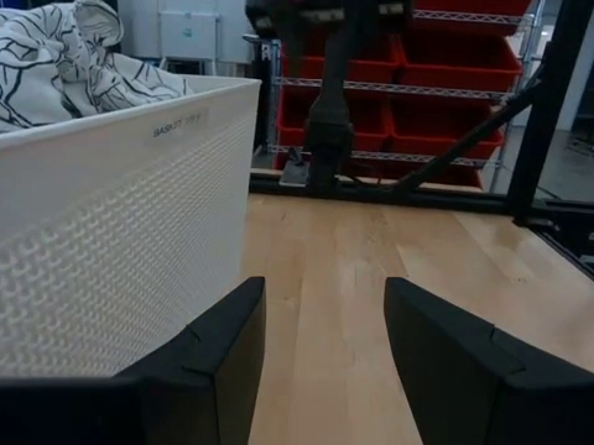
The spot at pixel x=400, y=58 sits 209.8 cm from the camera.
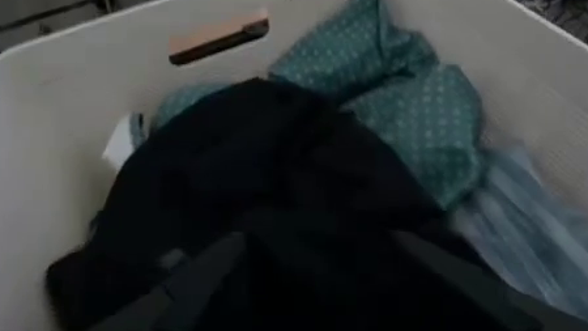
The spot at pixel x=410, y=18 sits 33.0 cm from the camera.
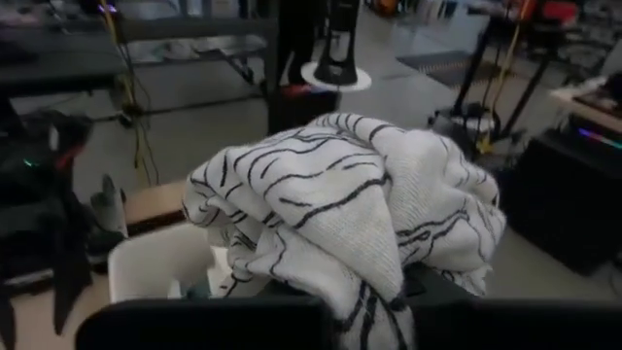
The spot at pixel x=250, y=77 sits 302.8 cm from the camera.
